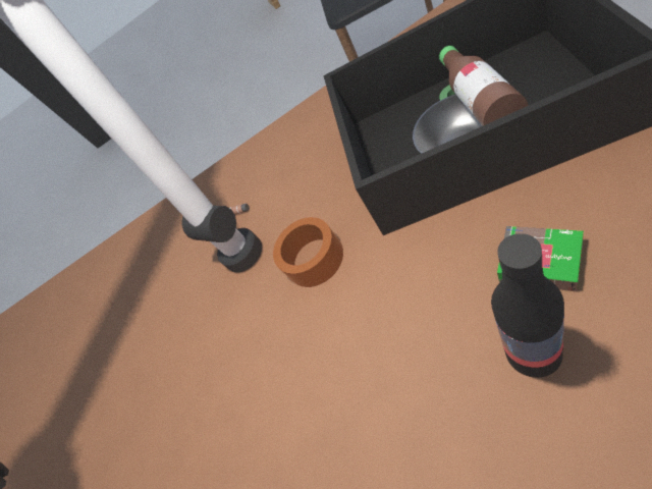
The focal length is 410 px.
The distance from the camera to the bottle at (480, 87) comes out to 573 mm.
The camera depth at the point at (355, 176) is 582 mm.
From the viewpoint of this photo, the point at (378, 169) is 735 mm away.
The point at (65, 455) has a depth from the camera of 699 mm.
